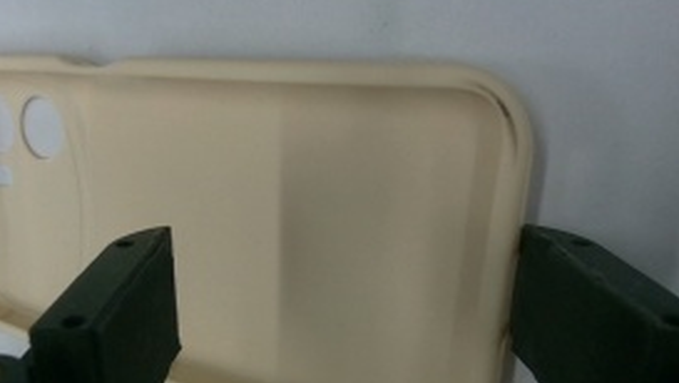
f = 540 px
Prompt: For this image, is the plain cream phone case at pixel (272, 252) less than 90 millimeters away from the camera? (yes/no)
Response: no

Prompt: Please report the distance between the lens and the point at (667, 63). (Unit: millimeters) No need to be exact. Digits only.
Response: 93

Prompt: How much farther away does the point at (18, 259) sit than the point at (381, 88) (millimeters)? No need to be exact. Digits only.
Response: 51

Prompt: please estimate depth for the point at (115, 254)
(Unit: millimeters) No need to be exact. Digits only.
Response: 80

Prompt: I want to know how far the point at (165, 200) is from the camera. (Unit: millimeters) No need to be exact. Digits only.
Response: 136

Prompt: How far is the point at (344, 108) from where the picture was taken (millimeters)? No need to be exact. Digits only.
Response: 114

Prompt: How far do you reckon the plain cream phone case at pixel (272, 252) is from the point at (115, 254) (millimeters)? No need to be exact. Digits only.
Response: 49

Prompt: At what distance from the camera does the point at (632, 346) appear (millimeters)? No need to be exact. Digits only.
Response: 67

